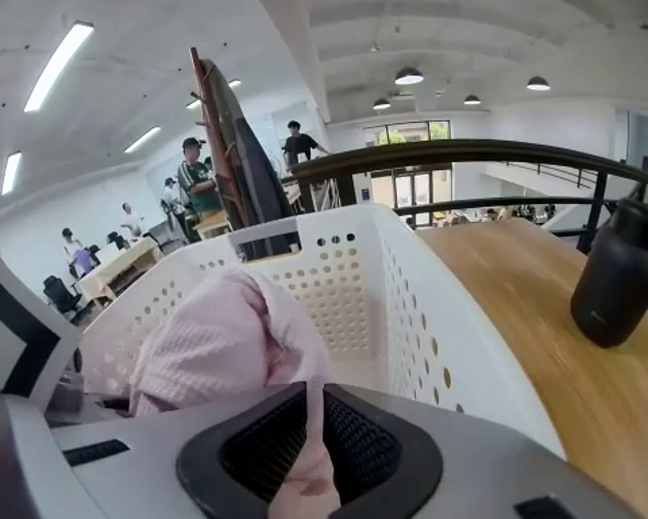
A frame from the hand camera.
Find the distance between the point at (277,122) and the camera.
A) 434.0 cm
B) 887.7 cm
A
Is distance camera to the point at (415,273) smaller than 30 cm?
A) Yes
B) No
A
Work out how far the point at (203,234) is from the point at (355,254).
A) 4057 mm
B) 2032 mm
B
